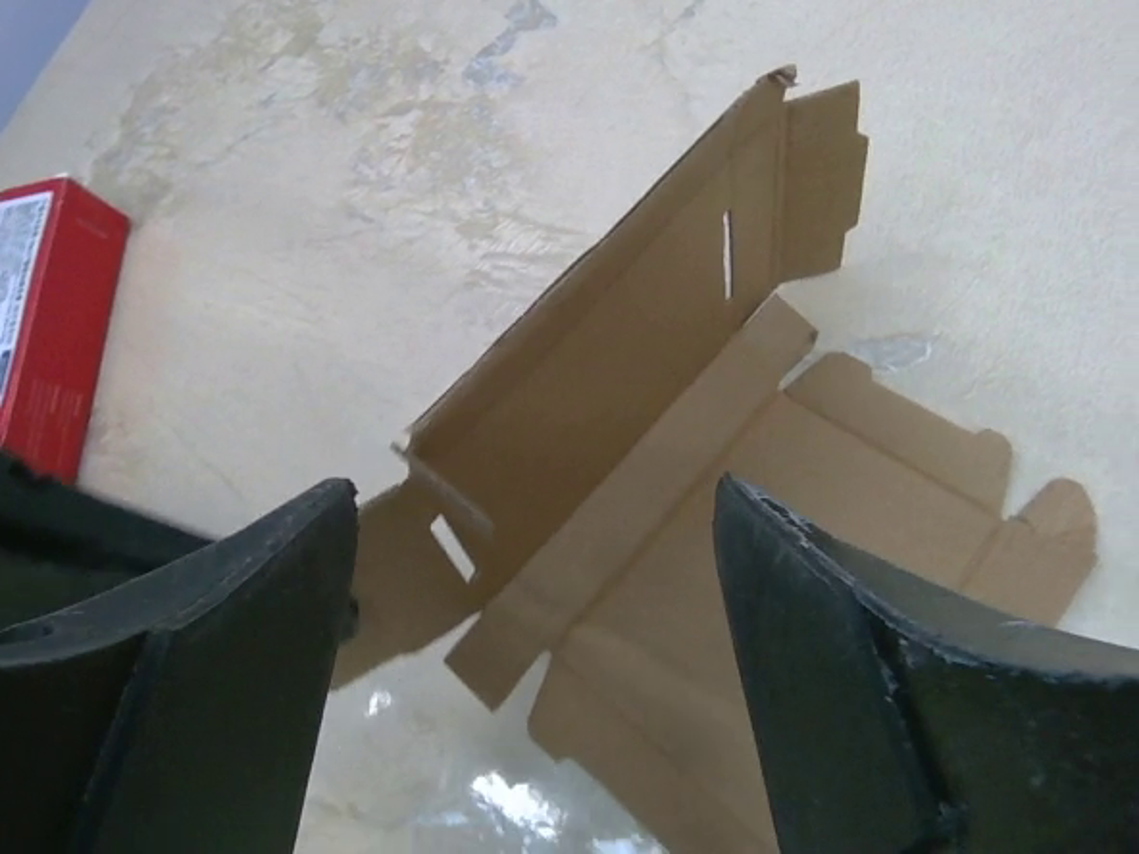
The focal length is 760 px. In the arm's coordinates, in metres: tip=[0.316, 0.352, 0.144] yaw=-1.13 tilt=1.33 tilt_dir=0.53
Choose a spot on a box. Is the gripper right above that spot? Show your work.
Box: at (25, 368)
Where the gripper would land: (655, 599)
Offset right in the image ≈ -0.280 m
Offset up in the image ≈ 0.114 m
Image right, in the arm's axes = (cos(yaw), sin(yaw)) = (cos(-1.13), sin(-1.13)) = (0.427, -0.904)
Image up, in the arm's axes = (-sin(yaw), cos(yaw)) = (0.904, 0.427)
Move = offset right * image right + offset up * image up = -0.280 * (0.427, -0.904) + 0.114 * (0.904, 0.427) = (-0.017, 0.302) m
Target = tip + move = (0.316, 0.352) + (-0.017, 0.302) = (0.299, 0.654) m
Length of the move = sqrt((-0.017)^2 + 0.302^2) = 0.302 m
Lined up (within 0.02 m)? 0.302 >= 0.02, so no
